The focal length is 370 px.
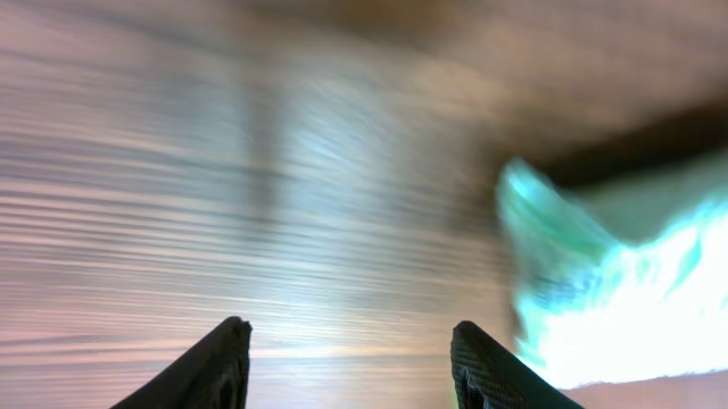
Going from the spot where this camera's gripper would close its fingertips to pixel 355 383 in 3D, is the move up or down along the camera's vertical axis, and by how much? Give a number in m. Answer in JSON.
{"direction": "down", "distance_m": 0.057}

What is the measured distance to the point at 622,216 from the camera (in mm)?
94

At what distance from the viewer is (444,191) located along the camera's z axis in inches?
3.73

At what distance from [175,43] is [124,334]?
0.127m

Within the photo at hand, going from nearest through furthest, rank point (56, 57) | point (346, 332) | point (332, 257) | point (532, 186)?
point (56, 57) < point (532, 186) < point (332, 257) < point (346, 332)

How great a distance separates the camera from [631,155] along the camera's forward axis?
0.088m

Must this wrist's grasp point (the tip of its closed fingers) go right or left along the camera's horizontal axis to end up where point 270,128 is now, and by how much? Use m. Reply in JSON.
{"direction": "left", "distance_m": 0.020}

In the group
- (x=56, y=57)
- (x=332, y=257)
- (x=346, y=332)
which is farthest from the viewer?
(x=346, y=332)

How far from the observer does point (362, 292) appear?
0.127 metres

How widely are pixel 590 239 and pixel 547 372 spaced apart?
0.074 m

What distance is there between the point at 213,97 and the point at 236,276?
64mm

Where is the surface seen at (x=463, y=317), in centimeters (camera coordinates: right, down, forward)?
(4.0, 4.4, 14.2)

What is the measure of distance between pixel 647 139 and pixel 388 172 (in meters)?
0.061

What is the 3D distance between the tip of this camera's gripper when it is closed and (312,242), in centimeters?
3.0

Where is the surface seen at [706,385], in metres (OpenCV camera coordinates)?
(0.187, 0.099, 0.199)

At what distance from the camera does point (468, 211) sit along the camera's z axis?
10.0cm

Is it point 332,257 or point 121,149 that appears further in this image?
point 332,257

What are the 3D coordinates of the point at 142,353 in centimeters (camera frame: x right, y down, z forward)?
(-9.4, 6.5, 15.7)

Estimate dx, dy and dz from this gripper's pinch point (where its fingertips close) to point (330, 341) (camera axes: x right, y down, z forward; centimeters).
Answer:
(-1.2, 2.3, 5.8)

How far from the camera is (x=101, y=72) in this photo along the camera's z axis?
0.070 meters

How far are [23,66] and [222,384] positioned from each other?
7.4 cm

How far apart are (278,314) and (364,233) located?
2.16 inches

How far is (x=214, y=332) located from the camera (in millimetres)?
83

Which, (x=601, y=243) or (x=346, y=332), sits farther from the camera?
(x=346, y=332)

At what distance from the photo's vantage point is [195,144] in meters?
0.083

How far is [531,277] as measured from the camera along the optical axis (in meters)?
0.111

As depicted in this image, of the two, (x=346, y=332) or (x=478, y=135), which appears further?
(x=346, y=332)
